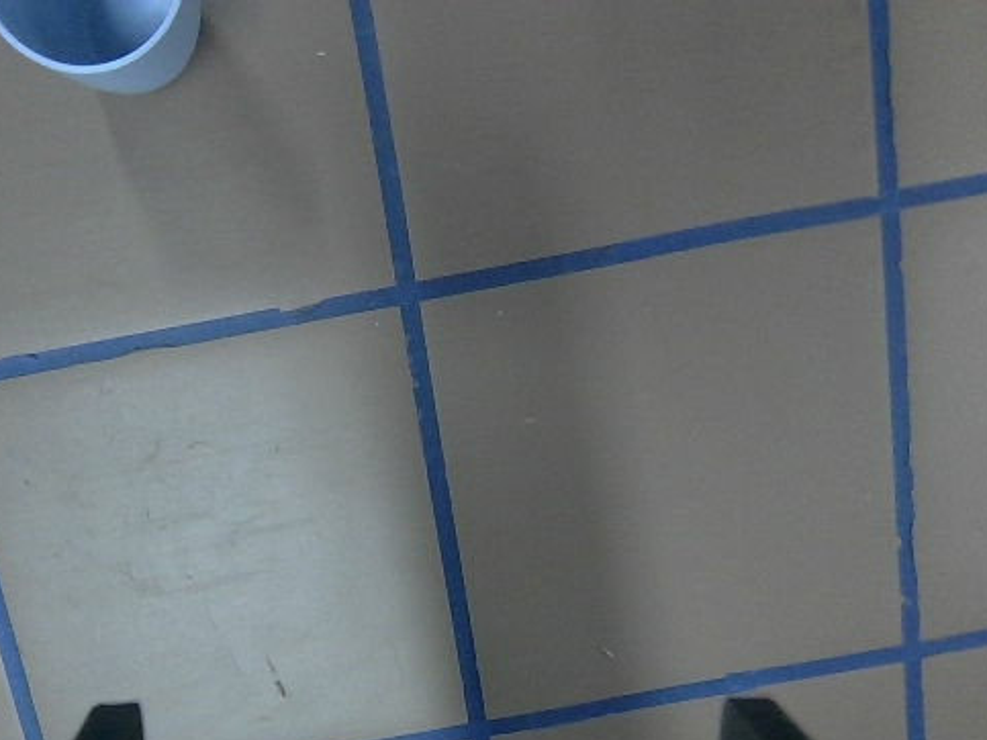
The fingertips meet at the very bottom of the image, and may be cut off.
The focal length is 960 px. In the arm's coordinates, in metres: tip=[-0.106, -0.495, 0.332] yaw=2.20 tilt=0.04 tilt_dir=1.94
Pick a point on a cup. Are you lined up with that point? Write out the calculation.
Cup: at (90, 37)
Going straight down, the gripper lands at: (376, 422)
Error right in the picture: about -0.128 m
Error up in the picture: about 0.182 m
Picture right, in the arm's axes = (cos(yaw), sin(yaw)) = (cos(2.20), sin(2.20)) = (-0.589, 0.808)
Picture up, in the arm's axes = (-sin(yaw), cos(yaw)) = (-0.808, -0.589)
Move = error right * picture right + error up * picture up = -0.128 * (-0.589, 0.808) + 0.182 * (-0.808, -0.589) = (-0.072, -0.211) m
Target = tip + move = (-0.106, -0.495) + (-0.072, -0.211) = (-0.178, -0.706) m
Length of the move = sqrt((-0.072)^2 + (-0.211)^2) = 0.223 m
Lined up (within 0.02 m)? 0.223 >= 0.02, so no
